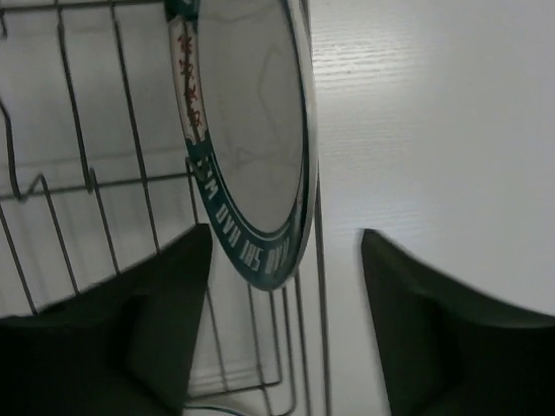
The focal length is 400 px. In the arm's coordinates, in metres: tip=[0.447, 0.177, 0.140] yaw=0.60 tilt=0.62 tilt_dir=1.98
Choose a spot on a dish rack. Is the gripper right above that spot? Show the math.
Dish rack: pixel (33, 248)
Where the gripper would land: (256, 158)
Offset right in the picture ≈ -0.160 m
Offset up in the picture ≈ -0.061 m
Picture right, in the arm's axes = (cos(yaw), sin(yaw)) = (cos(0.60), sin(0.60)) = (0.825, 0.565)
Picture up, in the arm's axes = (-sin(yaw), cos(yaw)) = (-0.565, 0.825)
Move = offset right * picture right + offset up * picture up = -0.160 * (0.825, 0.565) + (-0.061) * (-0.565, 0.825) = (-0.098, -0.141) m
Target = tip + move = (0.447, 0.177) + (-0.098, -0.141) = (0.349, 0.036) m
Distance to move = sqrt((-0.098)^2 + (-0.141)^2) = 0.172 m
Lined up (within 0.02 m)? 0.172 >= 0.02, so no
